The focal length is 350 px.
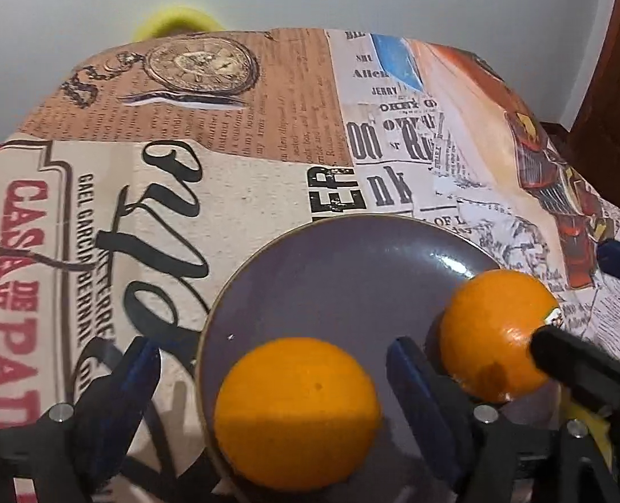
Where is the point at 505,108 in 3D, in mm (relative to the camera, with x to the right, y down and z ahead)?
(254, -179, 371)

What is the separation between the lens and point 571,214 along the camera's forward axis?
26.0 cm

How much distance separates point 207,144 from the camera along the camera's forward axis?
0.28m

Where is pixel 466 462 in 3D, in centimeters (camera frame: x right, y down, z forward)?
(3.5, 4.5, 6.1)

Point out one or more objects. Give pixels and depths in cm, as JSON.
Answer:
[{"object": "dark plate", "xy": [332, 275], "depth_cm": 19.7}, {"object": "stickered orange", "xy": [497, 336], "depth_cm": 13.3}, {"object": "plain orange", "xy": [298, 413], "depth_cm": 11.1}, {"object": "printed tabletop", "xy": [137, 223], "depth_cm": 20.4}]

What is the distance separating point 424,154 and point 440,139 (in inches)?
1.18

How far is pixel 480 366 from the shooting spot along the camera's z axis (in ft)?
0.45

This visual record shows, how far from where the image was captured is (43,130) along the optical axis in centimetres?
24.1

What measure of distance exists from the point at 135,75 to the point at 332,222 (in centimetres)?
26.1

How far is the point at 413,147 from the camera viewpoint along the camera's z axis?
33.3 cm

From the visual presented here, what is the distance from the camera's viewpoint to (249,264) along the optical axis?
18.8 centimetres

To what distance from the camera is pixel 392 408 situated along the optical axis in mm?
157

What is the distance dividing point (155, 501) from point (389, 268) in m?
0.17

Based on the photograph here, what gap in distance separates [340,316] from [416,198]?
0.13 meters

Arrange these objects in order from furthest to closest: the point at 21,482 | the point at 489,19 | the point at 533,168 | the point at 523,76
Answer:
the point at 523,76
the point at 489,19
the point at 533,168
the point at 21,482

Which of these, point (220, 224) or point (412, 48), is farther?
point (412, 48)

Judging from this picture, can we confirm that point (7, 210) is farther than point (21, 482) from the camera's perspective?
Yes

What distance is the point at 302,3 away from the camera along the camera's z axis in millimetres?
945
